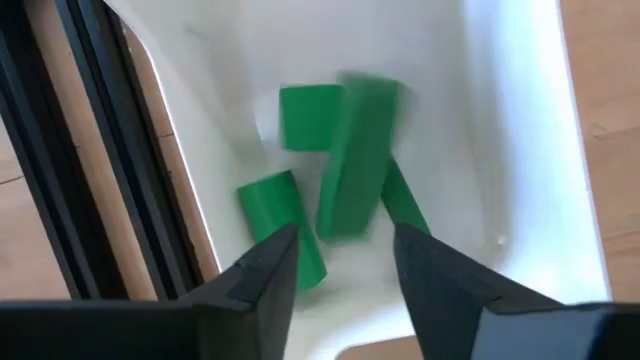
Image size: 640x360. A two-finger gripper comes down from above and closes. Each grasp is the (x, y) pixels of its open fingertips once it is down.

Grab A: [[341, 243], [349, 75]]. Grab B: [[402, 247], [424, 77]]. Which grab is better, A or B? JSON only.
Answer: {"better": "A", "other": "slips"}

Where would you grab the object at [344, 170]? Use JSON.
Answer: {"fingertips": [[320, 75], [359, 241]]}

